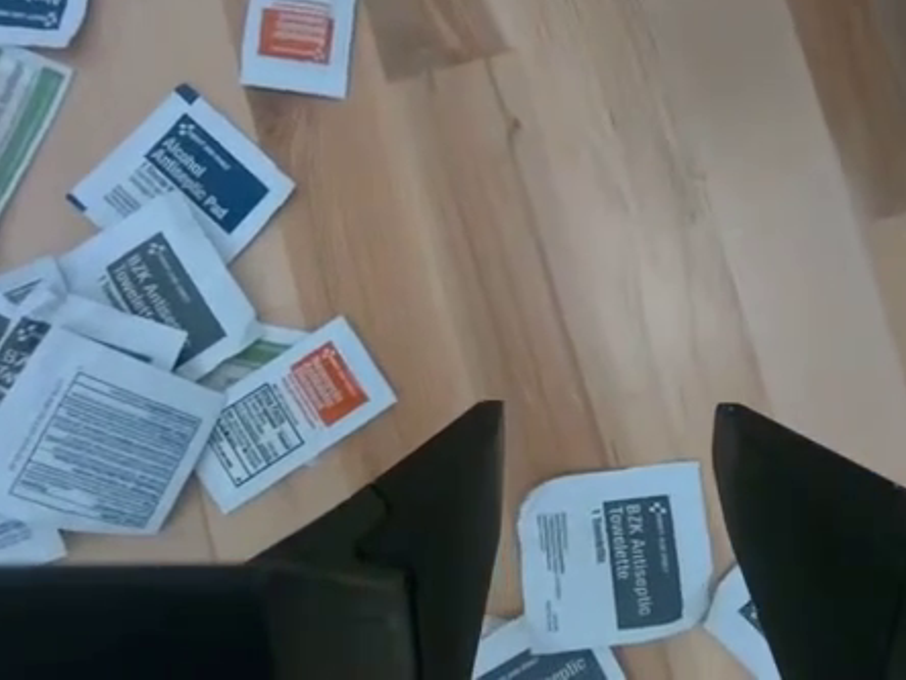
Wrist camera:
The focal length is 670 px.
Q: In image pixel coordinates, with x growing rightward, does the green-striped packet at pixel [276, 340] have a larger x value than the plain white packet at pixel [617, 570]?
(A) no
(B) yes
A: (A) no
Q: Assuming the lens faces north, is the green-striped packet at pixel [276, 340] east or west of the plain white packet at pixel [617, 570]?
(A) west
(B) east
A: (A) west
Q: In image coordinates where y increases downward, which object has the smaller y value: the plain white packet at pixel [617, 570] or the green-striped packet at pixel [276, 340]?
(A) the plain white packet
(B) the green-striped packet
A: (B) the green-striped packet
